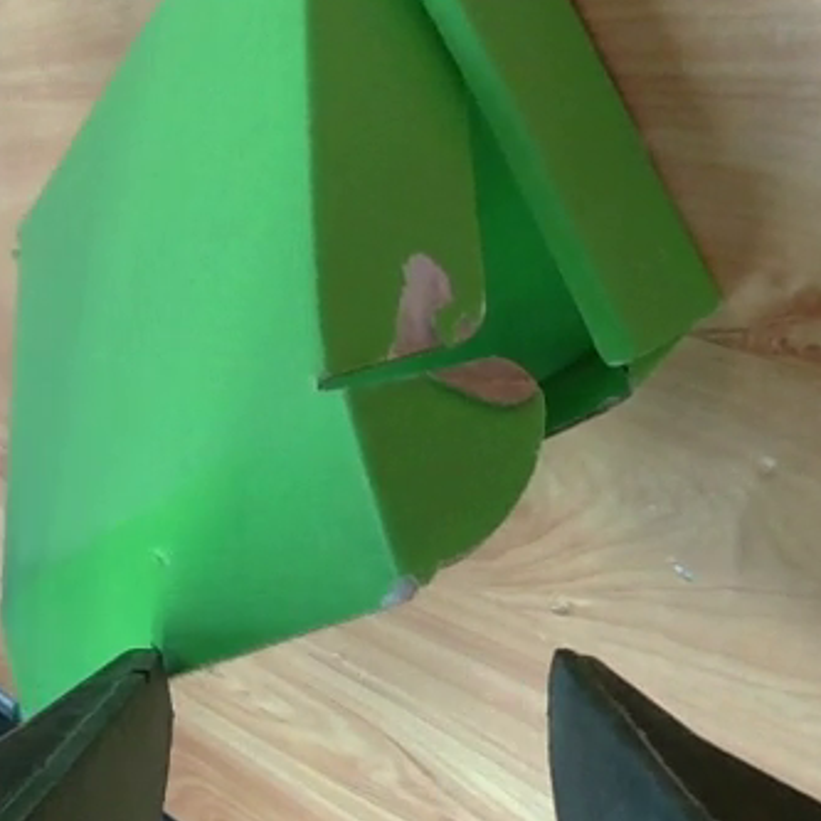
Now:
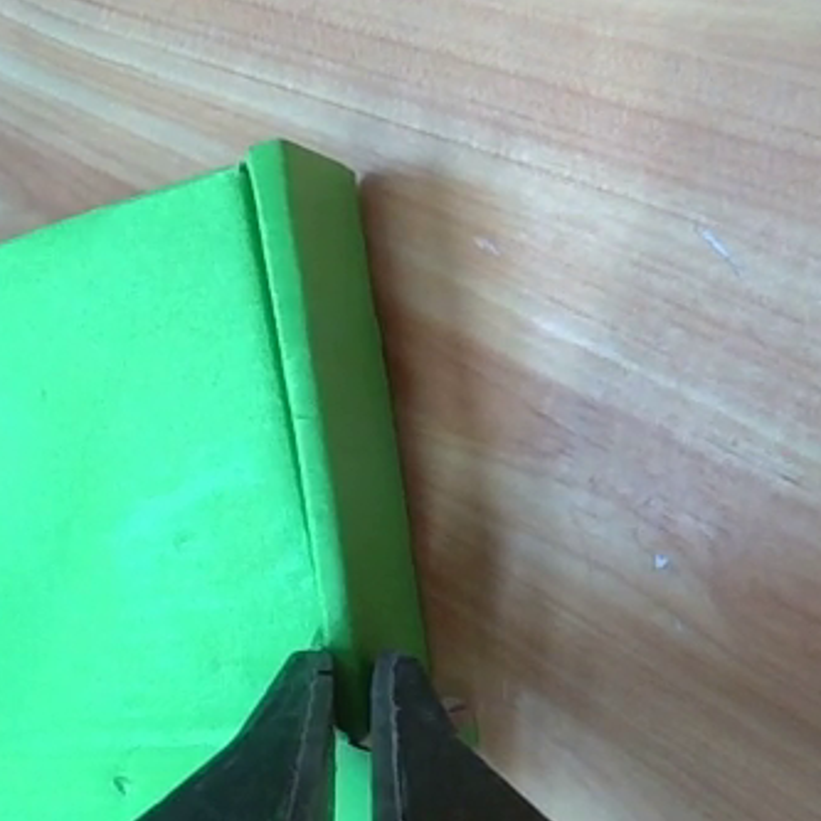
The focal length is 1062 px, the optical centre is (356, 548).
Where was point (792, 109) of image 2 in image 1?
out of view
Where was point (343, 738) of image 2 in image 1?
on the gripper
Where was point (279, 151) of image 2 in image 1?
out of view
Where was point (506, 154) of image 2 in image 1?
out of view
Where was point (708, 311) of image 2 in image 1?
out of view
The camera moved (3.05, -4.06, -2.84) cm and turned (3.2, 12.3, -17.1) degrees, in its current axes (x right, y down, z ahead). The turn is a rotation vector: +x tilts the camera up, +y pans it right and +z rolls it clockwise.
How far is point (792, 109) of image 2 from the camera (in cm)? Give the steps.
Match in image 1: out of view, so can't triangulate
Depth by eye ≈ 12.0 cm
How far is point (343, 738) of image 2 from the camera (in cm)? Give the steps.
Match in image 1: it moves with the camera, so can't triangulate
Depth by eye ≈ 10.7 cm
